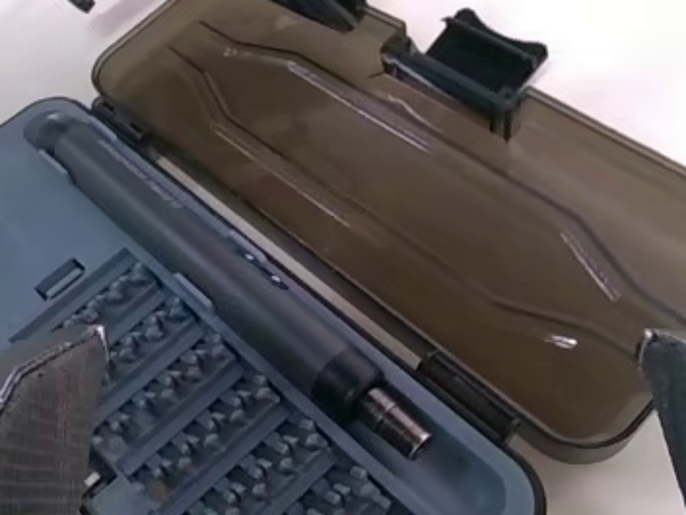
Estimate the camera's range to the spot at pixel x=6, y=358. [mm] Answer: 78 mm
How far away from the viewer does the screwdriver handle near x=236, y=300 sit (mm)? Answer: 197 mm
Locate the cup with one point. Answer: I can't see the cup here.
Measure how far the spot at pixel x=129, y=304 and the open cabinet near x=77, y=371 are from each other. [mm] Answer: I don't see any open cabinet in this image.
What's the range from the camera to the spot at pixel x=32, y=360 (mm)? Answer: 79 mm
